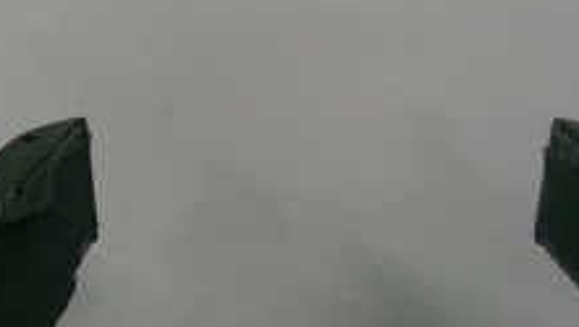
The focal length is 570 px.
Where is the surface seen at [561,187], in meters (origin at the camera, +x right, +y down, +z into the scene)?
(0.042, 0.003, 0.090)

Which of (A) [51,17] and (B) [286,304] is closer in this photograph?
(B) [286,304]

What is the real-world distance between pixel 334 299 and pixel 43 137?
0.231 ft

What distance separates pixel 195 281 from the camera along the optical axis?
0.123 meters

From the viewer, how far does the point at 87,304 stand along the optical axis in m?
0.117

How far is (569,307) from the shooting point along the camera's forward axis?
0.134 metres

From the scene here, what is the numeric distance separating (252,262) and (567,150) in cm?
6.7

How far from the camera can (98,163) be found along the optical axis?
13.1 centimetres

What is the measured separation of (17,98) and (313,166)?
0.074m

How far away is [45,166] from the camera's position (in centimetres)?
7.8

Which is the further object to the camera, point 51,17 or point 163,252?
point 51,17

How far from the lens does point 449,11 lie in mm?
168

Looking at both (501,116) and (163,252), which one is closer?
(163,252)

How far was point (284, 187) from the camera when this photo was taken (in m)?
0.135

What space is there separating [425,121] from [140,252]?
0.257 feet

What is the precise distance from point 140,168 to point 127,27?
4.2 cm

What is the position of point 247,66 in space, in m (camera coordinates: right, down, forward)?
(-0.011, -0.026, 0.148)

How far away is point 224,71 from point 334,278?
59 millimetres

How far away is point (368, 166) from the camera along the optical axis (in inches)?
5.56

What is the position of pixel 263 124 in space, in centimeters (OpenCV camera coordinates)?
(-0.7, -1.0, 14.2)

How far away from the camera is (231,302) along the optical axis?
0.400 ft
